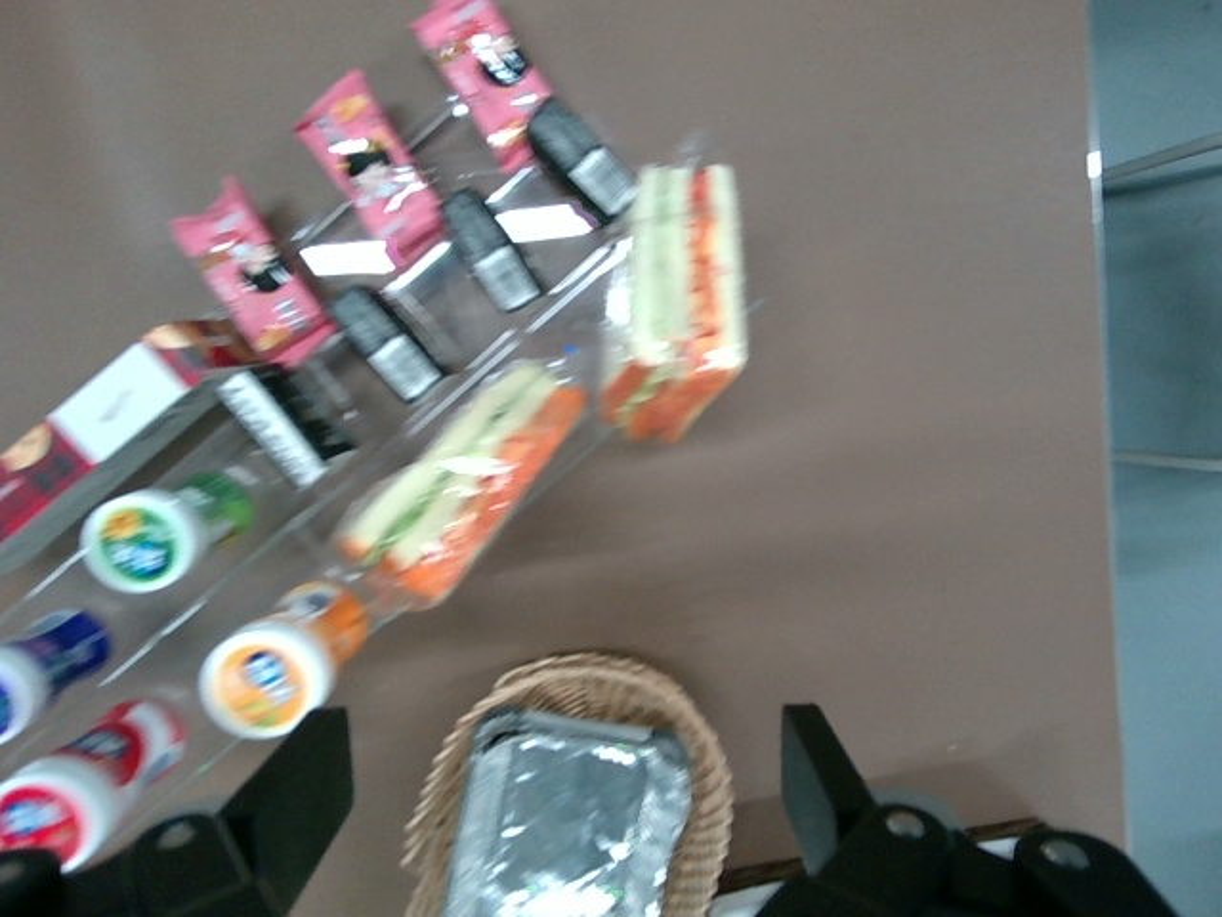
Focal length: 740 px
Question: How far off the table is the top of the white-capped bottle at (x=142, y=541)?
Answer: Its top is 169 mm up.

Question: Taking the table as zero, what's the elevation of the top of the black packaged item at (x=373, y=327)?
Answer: It reaches 143 mm.

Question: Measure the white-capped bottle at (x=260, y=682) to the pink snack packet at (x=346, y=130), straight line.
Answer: roughly 343 mm

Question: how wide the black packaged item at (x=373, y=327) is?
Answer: Close to 32 mm.

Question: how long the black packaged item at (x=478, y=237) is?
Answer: close to 71 mm

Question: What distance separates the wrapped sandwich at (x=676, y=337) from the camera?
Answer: I'd estimate 316 mm.

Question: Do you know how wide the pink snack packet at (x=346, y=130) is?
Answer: The pink snack packet at (x=346, y=130): about 49 mm.

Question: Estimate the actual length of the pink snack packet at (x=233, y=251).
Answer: Looks like 112 mm.

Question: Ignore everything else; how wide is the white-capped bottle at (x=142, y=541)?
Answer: Just about 51 mm.

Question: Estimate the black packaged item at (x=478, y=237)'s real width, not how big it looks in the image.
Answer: Looks like 27 mm.

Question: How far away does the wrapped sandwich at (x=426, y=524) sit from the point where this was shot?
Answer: It's 333 mm away.

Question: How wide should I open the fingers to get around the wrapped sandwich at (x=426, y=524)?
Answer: 49 mm wide.

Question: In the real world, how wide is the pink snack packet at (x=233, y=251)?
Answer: My estimate is 49 mm.

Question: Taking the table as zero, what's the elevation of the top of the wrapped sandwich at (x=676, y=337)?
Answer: Its top is 255 mm up.

